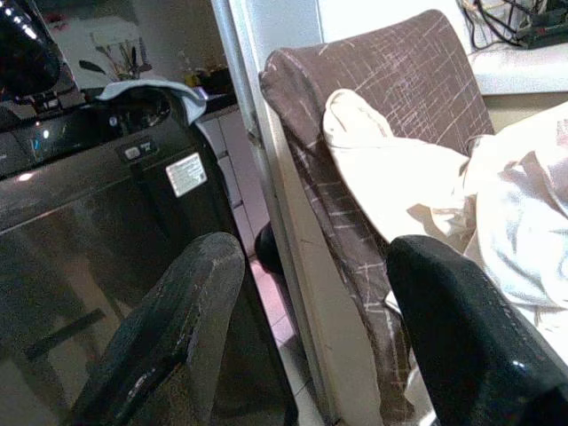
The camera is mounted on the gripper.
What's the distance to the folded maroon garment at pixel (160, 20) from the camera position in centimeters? not in view
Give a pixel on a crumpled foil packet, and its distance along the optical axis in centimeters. crumpled foil packet not visible
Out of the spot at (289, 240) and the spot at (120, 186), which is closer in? the spot at (120, 186)
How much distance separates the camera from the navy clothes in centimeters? not visible
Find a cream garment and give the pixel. (399, 177)
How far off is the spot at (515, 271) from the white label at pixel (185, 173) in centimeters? 42.5 centimeters
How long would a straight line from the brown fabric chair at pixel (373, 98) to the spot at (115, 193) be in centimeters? 33.8 centimeters
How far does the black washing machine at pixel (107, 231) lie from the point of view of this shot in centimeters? 46.0 centimeters
